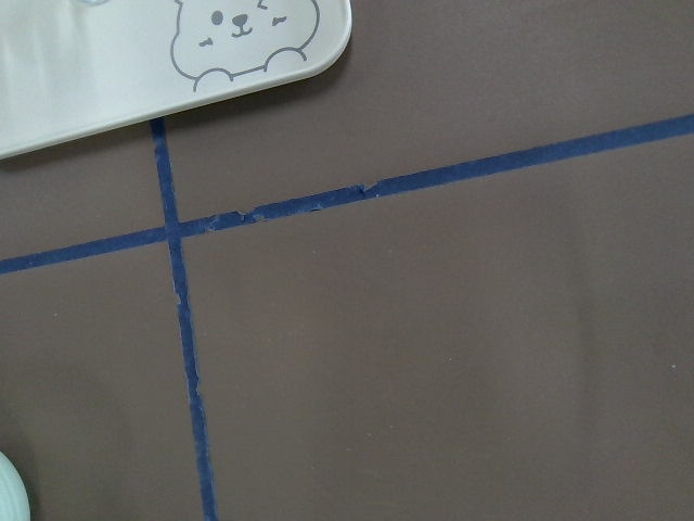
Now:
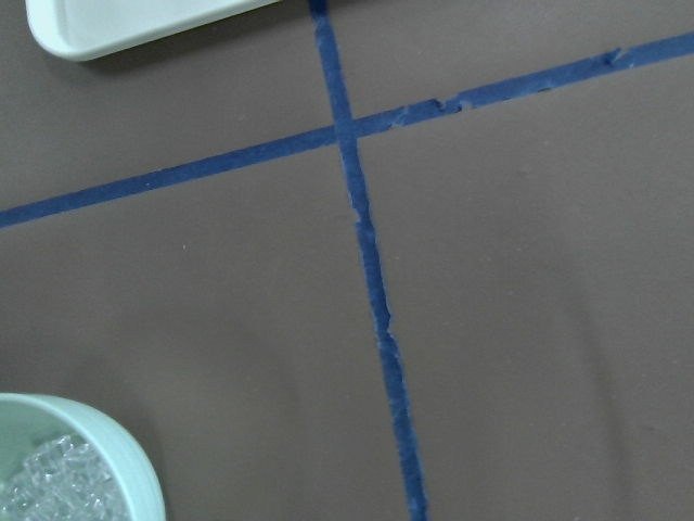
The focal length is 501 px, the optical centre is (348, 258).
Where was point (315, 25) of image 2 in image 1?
[154, 144]
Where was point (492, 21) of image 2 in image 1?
[282, 152]
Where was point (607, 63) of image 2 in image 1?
[361, 192]
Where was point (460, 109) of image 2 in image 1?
[255, 220]
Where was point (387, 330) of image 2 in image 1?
[195, 389]
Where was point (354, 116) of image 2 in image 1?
[179, 220]
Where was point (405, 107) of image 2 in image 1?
[216, 216]
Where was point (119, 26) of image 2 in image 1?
[12, 135]
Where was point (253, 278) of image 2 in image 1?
[103, 342]
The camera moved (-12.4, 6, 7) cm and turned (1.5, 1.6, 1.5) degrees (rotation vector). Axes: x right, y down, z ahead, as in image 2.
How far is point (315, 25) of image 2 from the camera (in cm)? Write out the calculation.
Same point in image 1: (154, 144)
Lens distortion: small
With the camera's turn undone = (154, 144) rotated by (-1.5, -1.6, -1.5) degrees = (136, 162)
Parallax in x = 136 - 315 = -179 px
Pixels from centre = 136 - 348 = -212 px
Depth = (focal length * move right - pixels from centre * move ahead) / parallax = (501 * (-12.4) - (-212) * 7) / (-179) = (-6212.4 - (-1484)) / (-179) = -4728.4 / (-179) = 26.4 cm
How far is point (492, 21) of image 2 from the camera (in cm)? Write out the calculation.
Same point in image 1: (282, 152)
Lens distortion: small
With the camera's turn undone = (282, 152) rotated by (-1.5, -1.6, -1.5) degrees = (266, 167)
Parallax in x = 266 - 492 = -226 px
Pixels from centre = 266 - 348 = -82 px
Depth = (focal length * move right - pixels from centre * move ahead) / parallax = (501 * (-12.4) - (-82) * 7) / (-226) = (-6212.4 - (-574)) / (-226) = -5638.4 / (-226) = 24.9 cm
